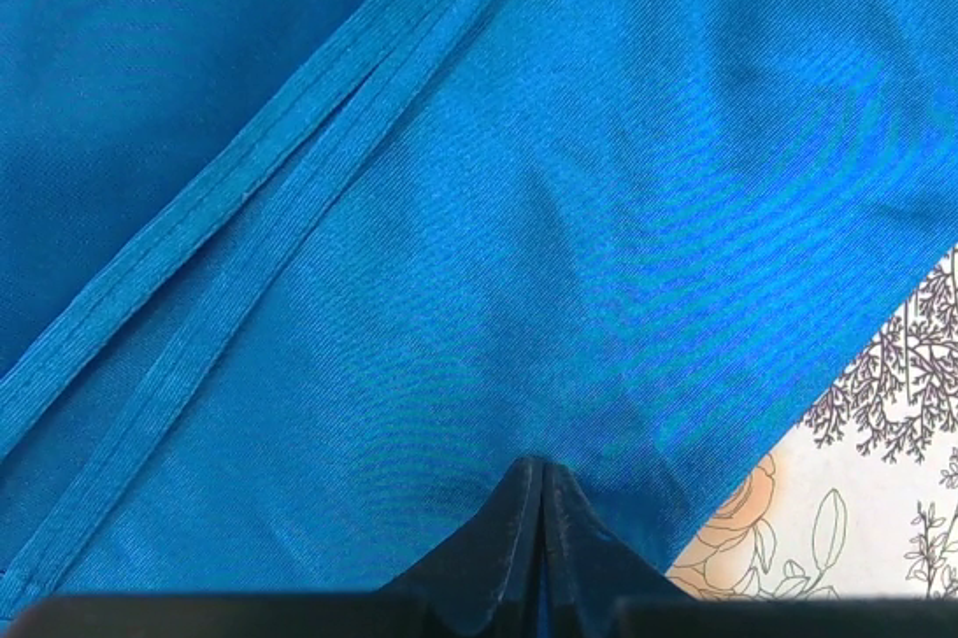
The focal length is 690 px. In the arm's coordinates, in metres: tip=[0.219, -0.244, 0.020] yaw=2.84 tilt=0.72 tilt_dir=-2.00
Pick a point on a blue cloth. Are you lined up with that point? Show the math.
Blue cloth: at (360, 237)
Where the gripper would land if it went straight down: (540, 475)
Offset right in the picture ≈ -0.035 m
Offset up in the picture ≈ 0.050 m
Picture right, in the arm's axes = (cos(yaw), sin(yaw)) = (cos(2.84), sin(2.84)) = (-0.955, 0.297)
Picture up, in the arm's axes = (-sin(yaw), cos(yaw)) = (-0.297, -0.955)
Move = offset right × picture right + offset up × picture up = -0.035 × (-0.955, 0.297) + 0.050 × (-0.297, -0.955) = (0.019, -0.058) m
Goal = tip + move = (0.219, -0.244) + (0.019, -0.058) = (0.238, -0.302) m
Distance to move = √(0.019² + (-0.058)²) = 0.061 m
Lined up (within 0.02 m)? 0.061 ≥ 0.02, so no
